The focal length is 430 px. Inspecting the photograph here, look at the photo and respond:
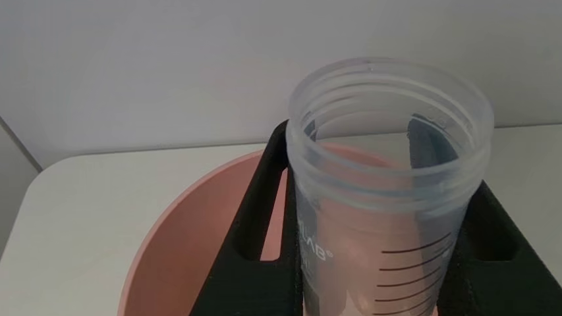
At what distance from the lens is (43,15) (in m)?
0.22

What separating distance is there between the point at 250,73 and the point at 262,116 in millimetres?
41

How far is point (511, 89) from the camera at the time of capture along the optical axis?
290 mm

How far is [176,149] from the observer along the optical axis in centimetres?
31.4

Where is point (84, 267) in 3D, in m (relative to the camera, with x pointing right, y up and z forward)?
(-0.117, -0.066, 0.269)

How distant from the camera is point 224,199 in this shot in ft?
0.71

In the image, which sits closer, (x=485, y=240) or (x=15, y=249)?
(x=485, y=240)

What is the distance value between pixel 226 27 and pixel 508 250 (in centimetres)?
19.4

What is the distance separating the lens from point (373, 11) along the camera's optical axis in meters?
0.23

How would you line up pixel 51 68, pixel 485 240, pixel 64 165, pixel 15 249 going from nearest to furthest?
pixel 485 240, pixel 51 68, pixel 15 249, pixel 64 165

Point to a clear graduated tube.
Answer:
[385,200]

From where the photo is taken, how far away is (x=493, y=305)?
0.07m

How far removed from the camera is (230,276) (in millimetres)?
77

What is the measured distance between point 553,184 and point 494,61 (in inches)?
3.91

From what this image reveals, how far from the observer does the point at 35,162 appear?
31.6cm

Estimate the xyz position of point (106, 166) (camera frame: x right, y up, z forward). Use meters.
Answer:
(-0.120, -0.006, 0.308)

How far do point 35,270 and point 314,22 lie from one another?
220 mm

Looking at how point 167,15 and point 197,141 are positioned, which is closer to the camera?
point 167,15
